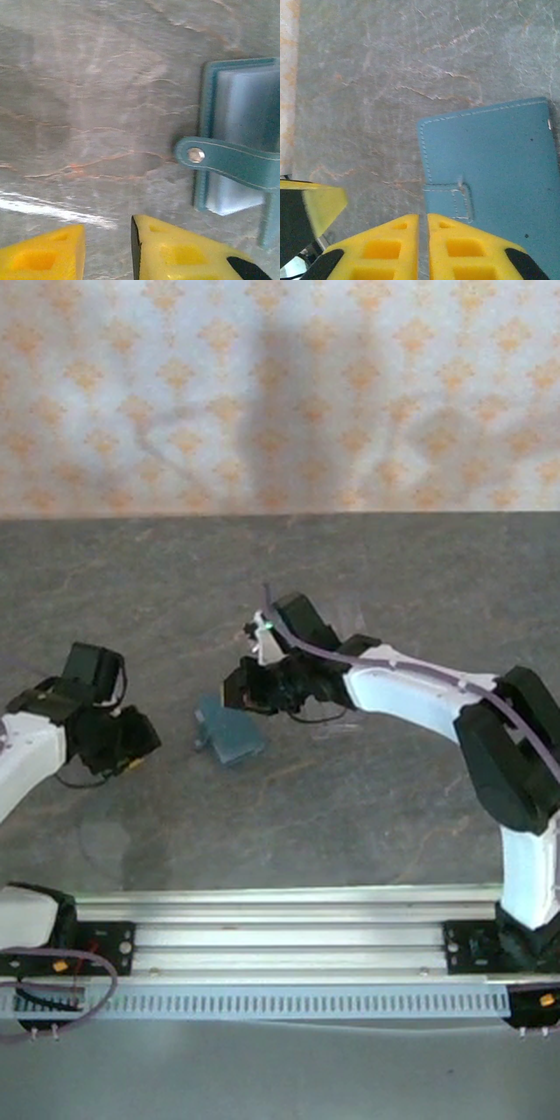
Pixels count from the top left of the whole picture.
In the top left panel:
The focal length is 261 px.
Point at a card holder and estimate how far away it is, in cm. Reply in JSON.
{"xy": [253, 132], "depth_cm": 16.1}
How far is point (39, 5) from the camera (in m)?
0.118
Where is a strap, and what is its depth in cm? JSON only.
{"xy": [240, 165], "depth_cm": 14.2}
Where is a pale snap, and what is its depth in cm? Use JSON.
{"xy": [196, 154], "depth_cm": 15.4}
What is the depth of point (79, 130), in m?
0.142
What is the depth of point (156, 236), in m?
0.072
